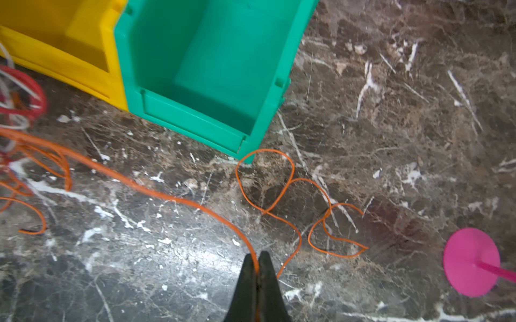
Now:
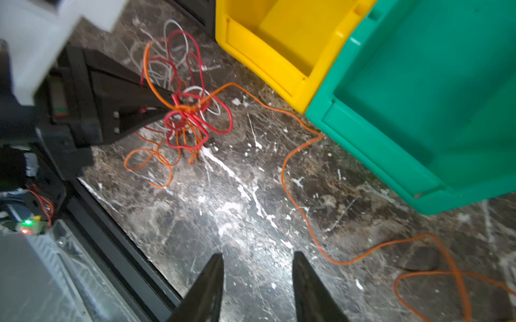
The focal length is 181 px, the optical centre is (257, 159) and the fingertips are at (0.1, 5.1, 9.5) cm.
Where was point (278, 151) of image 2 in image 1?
[128, 156]
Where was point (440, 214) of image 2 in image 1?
[271, 160]
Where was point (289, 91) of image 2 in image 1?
[105, 93]
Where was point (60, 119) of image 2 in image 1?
out of view
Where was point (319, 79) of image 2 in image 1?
[118, 73]
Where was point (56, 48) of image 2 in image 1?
out of view
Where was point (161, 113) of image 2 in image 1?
out of view
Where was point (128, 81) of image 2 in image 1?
out of view
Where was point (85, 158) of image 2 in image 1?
out of view
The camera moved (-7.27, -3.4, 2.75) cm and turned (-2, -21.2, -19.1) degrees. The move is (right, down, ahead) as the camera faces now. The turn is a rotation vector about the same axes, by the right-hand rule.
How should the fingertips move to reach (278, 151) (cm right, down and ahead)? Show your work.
In image 1: (128, 156)
Lens distortion: small
Corrected for the turn = (128, 156) rotated by (2, 21.2, 19.1) degrees = (217, 125)
Disparity in x = 217 − 278 = -61 px
Pixels from centre = 217 − 257 = -40 px
Depth = (focal length × move right − pixels from centre × move ahead) ÷ disparity = (181 × (-7.27) − (-40) × 2.75) ÷ (-61) = (-1315.87 − (-110)) ÷ (-61) = -1205.87 ÷ (-61) = 19.8 cm
Right of the camera = (x − centre x) × depth ÷ focal length = (278 − 257) × 19.8 ÷ 181 = 2.3 cm
Down from the camera = (y − centre y) × depth ÷ focal length = (151 − 159) × 19.8 ÷ 181 = -0.9 cm
From the fingertips = (right, down, depth) − fingertips = (2.3, -0.9, 19.8) − (0.1, 5.1, 9.5) = (2.2, -6.0, 10.3) cm
Would the fingertips close on that exact spot? no
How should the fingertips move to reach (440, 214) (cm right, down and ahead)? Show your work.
In image 1: (271, 160)
Lens distortion: small
Corrected for the turn = (271, 160) rotated by (2, 21.2, 19.1) degrees = (342, 170)
Disparity in x = 342 − 440 = -98 px
Pixels from centre = 342 − 257 = 85 px
Depth = (focal length × move right − pixels from centre × move ahead) ÷ disparity = (181 × (-7.27) − 85 × 2.75) ÷ (-98) = (-1315.87 − 233.75) ÷ (-98) = -1549.62 ÷ (-98) = 15.8 cm
Right of the camera ≈ 16.1 cm
Down from the camera ≈ 4.5 cm
From the fingertips = (right, down, depth) − fingertips = (16.1, 4.5, 15.8) − (0.1, 5.1, 9.5) = (16.0, -0.6, 6.3) cm
Would the fingertips close on that exact spot? no
